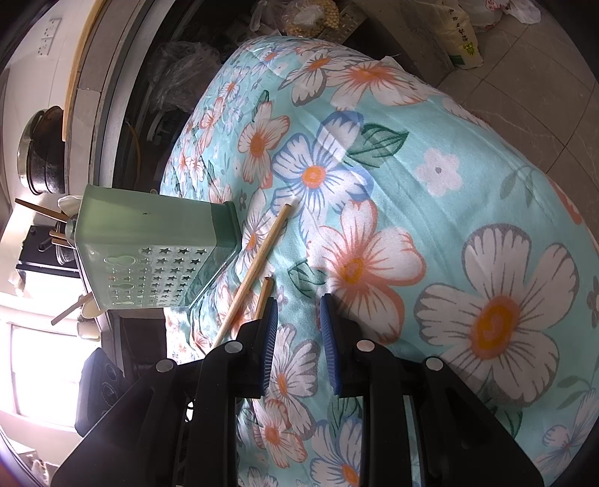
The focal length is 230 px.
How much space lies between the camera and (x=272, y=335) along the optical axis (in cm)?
10.3

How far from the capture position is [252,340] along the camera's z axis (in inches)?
3.50

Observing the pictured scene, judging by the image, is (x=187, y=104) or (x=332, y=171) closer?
(x=332, y=171)

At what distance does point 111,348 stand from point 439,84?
5.848 feet

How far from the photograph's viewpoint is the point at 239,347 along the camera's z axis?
0.257ft

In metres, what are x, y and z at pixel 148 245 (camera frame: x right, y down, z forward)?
(-0.115, -0.002, 0.152)

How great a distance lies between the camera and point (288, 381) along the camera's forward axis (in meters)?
0.130

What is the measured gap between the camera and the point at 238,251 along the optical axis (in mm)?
200

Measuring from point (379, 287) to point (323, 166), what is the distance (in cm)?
6.7

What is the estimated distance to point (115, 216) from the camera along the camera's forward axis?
13.4cm

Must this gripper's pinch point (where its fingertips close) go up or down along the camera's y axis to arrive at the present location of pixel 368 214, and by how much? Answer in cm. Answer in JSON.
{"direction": "up", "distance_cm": 5.1}

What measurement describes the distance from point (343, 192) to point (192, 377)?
0.103 meters

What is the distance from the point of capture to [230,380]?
0.213 ft

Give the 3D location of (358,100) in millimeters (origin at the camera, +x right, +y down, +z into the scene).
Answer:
(32, -77, 100)

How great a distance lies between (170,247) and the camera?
0.166 metres

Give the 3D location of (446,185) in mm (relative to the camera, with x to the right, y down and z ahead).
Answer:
(56, -23, 70)

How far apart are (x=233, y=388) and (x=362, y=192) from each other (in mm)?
95

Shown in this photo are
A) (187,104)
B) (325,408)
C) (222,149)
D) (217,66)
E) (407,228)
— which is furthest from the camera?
(187,104)

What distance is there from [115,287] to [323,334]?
0.724ft

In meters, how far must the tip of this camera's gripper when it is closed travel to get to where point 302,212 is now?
0.056

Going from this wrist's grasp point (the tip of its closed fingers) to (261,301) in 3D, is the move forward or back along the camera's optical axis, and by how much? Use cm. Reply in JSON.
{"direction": "forward", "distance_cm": 2.2}

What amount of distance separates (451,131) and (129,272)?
0.250 m

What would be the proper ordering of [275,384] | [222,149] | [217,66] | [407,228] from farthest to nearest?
1. [217,66]
2. [222,149]
3. [275,384]
4. [407,228]

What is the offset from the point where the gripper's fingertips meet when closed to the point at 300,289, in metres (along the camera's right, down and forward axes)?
(0.001, -0.013, 0.001)

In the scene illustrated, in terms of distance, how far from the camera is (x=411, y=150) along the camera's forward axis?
0.259 ft

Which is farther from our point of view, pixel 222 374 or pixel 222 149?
pixel 222 149

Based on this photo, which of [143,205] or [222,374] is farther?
[143,205]
